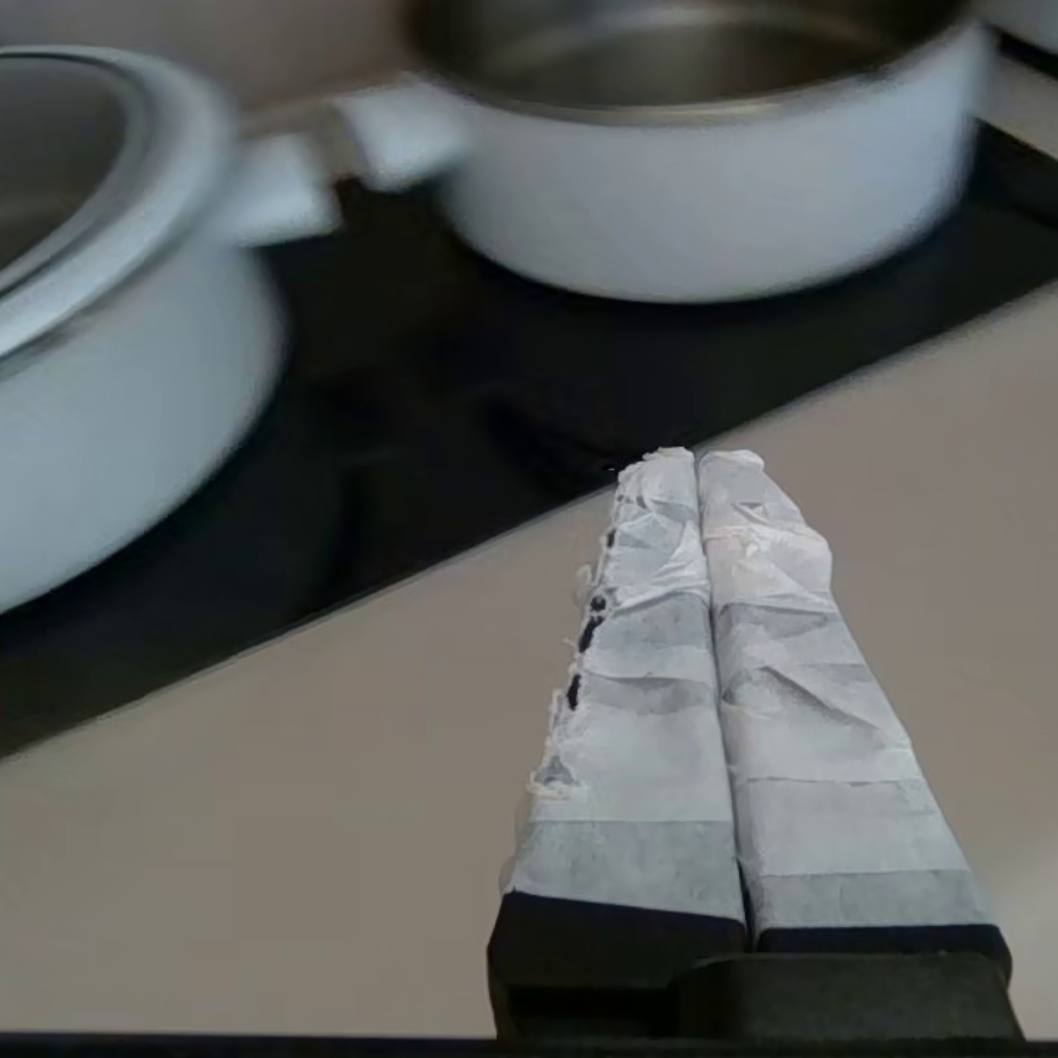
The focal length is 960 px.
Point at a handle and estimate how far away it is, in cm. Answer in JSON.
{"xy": [401, 119], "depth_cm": 47.9}
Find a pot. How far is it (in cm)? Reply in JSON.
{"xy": [689, 149], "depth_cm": 43.3}
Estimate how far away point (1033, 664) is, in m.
0.362
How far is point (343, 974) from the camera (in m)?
0.308
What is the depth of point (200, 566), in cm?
42.1
